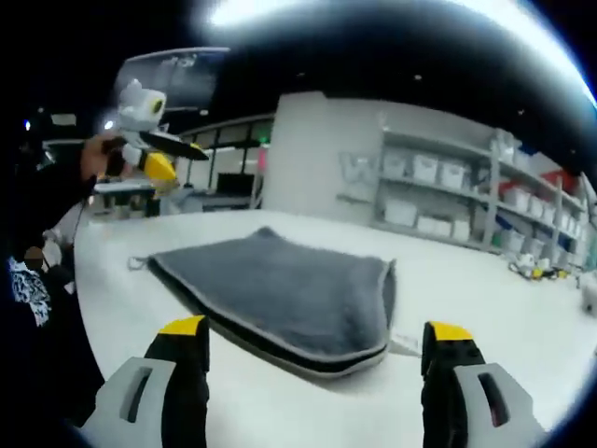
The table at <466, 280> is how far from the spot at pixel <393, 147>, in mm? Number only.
2542
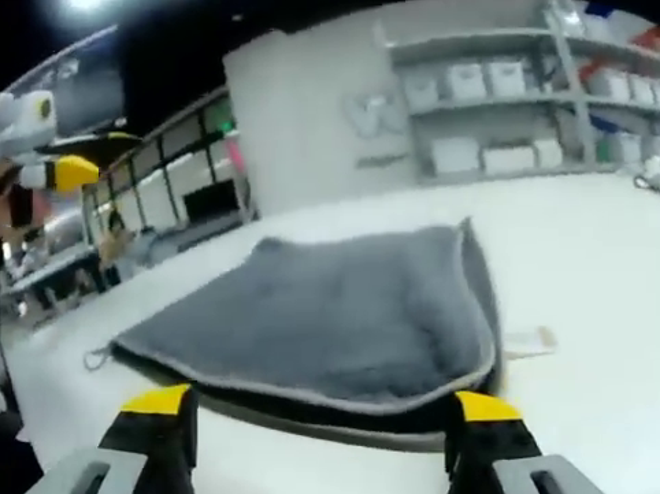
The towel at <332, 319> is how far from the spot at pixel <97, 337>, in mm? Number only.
357
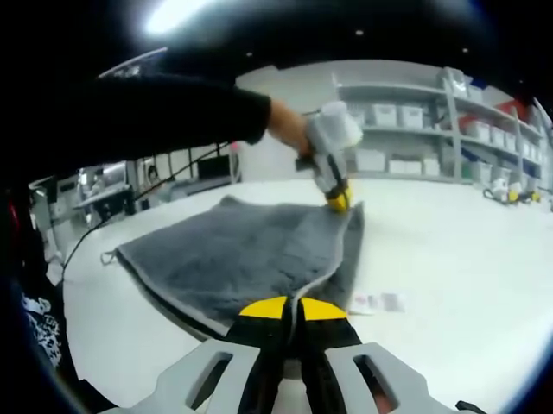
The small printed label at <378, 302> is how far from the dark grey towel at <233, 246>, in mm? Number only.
186
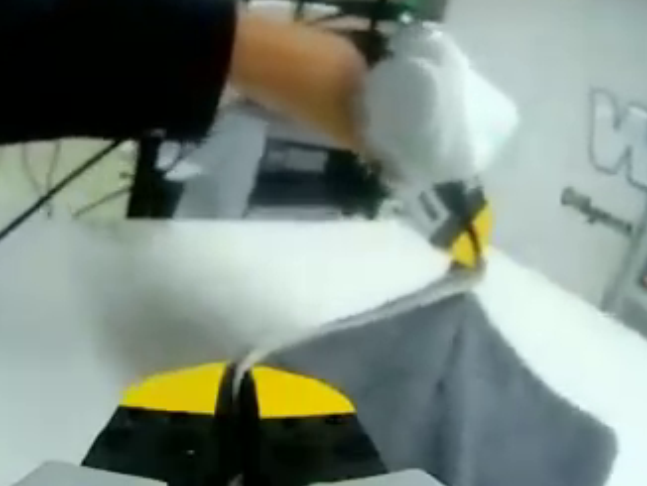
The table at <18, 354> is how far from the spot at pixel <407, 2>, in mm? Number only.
3870
